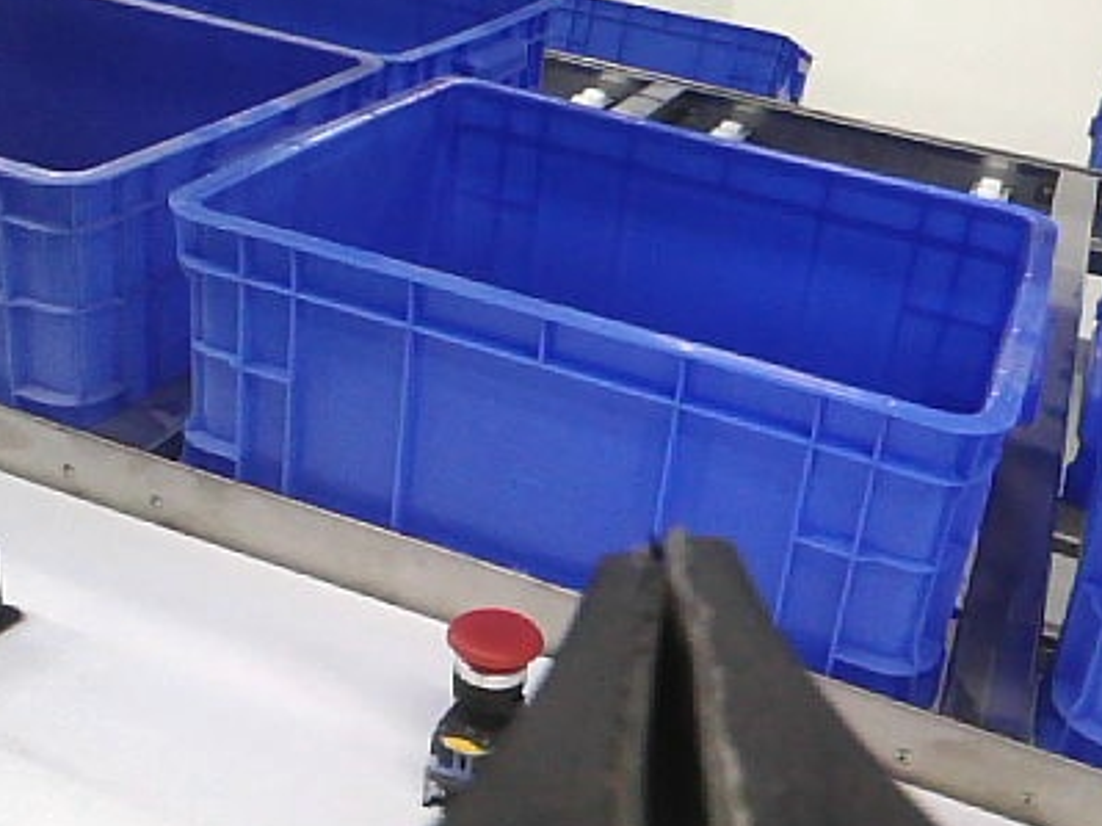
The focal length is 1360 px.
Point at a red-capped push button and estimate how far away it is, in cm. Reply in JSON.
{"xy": [493, 639], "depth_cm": 54.3}
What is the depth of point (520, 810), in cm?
7.6
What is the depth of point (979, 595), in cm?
71.8
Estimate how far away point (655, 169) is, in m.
0.93
